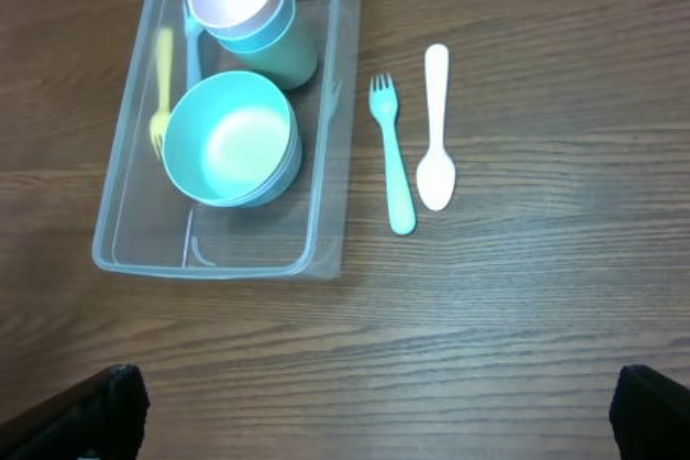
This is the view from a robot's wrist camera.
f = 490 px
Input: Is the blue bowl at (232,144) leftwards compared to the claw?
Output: yes
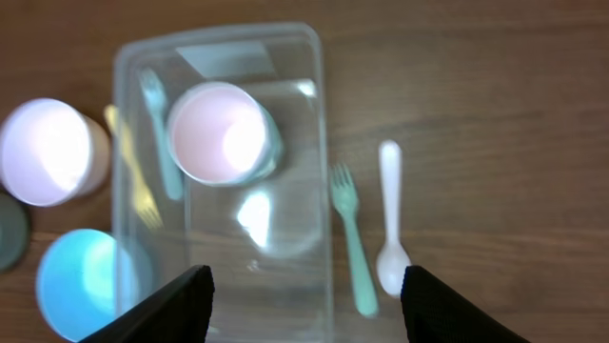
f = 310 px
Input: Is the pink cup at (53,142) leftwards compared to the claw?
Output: yes
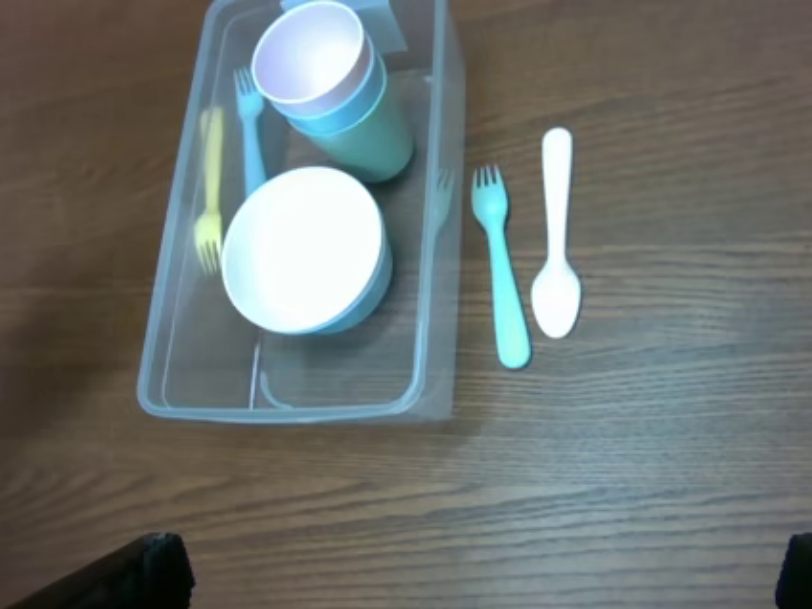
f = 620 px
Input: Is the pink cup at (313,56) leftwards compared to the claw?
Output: yes
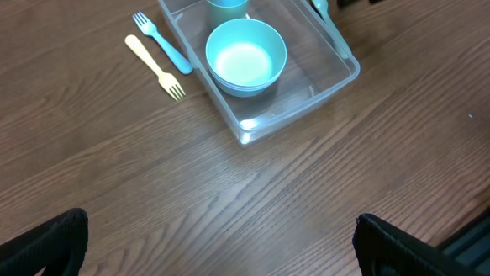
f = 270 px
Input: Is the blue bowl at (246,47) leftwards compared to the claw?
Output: no
